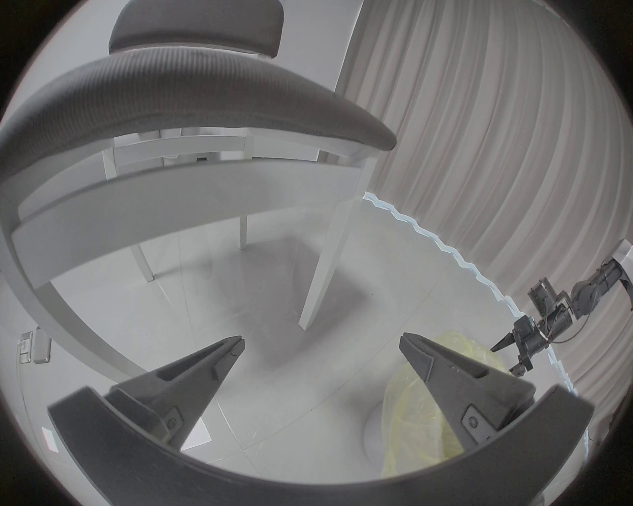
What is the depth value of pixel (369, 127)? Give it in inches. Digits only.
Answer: 4.9
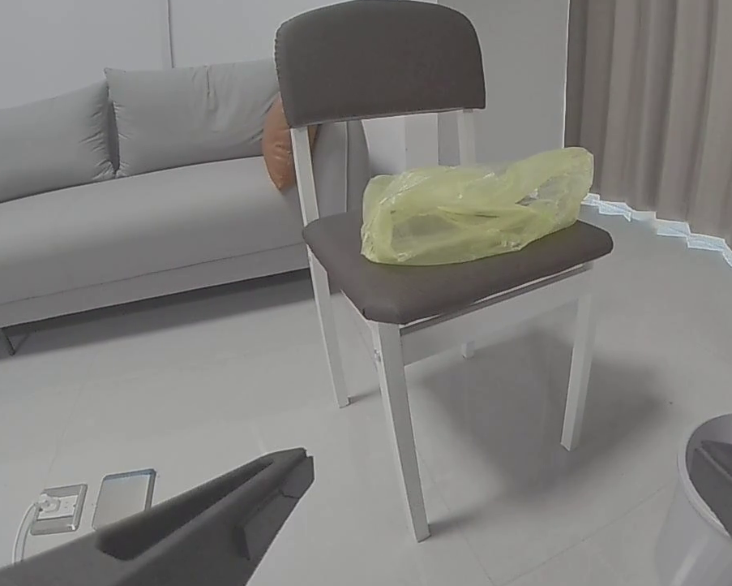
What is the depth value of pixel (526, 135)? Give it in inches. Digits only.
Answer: 83.7
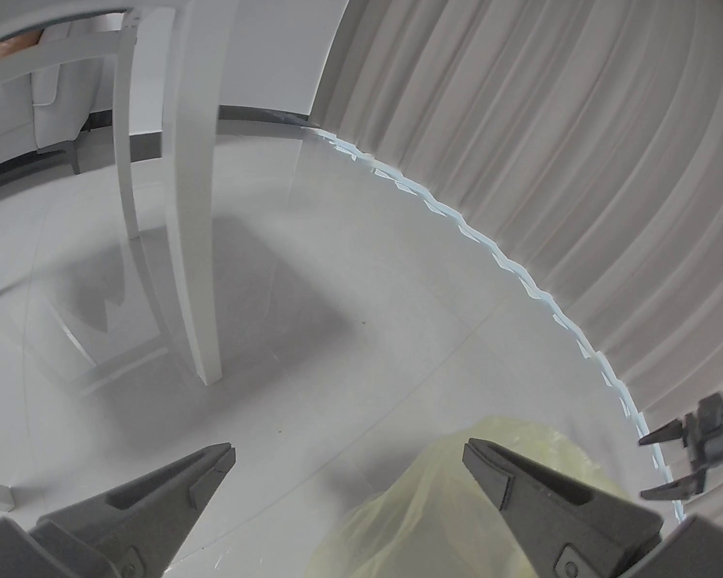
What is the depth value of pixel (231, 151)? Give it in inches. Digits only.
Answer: 35.5
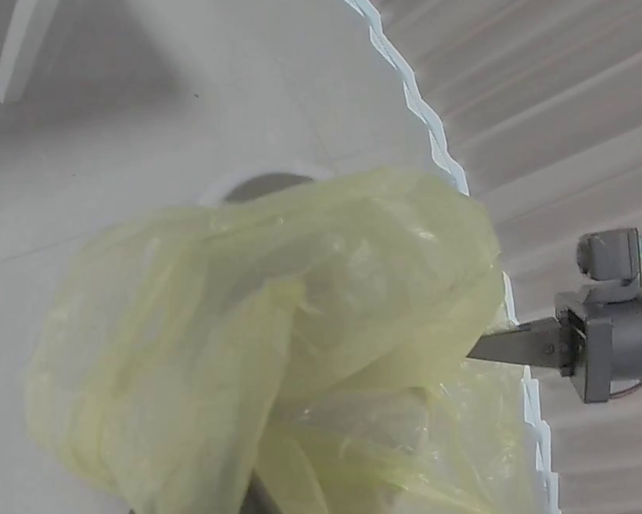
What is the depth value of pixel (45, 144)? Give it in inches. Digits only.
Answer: 13.8
